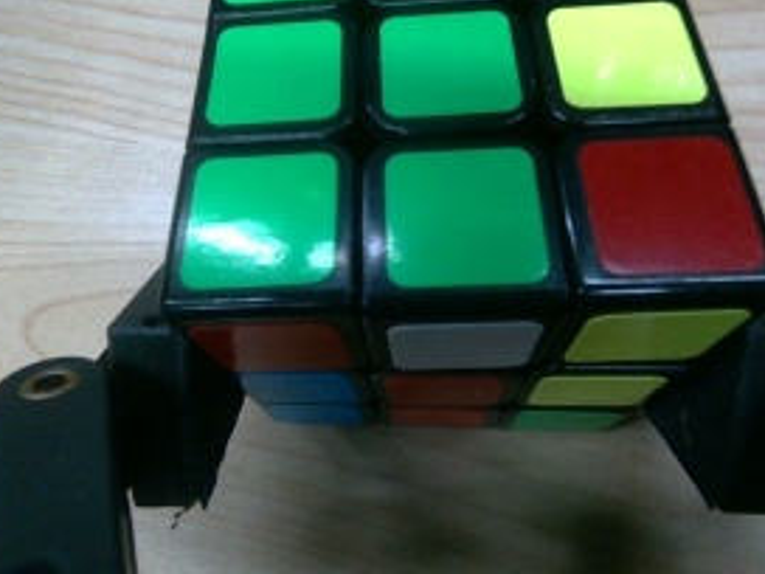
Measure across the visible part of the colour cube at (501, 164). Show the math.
Actual span ≈ 5.4 cm
Endpoints: (184, 164), (743, 164)
Span in the image = 743 − 184 = 559 px
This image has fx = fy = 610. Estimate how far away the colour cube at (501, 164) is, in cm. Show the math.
Distance from the camera = focal length × actual span ÷ span in the image = 610 × 5.4 ÷ 559 = 5.9 cm
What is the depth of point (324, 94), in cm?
6.5
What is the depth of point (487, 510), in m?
0.095
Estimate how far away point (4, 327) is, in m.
0.119
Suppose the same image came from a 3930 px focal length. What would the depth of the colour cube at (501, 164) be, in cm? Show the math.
Distance from the camera = focal length × actual span ÷ span in the image = 3930 × 5.4 ÷ 559 = 38.0 cm
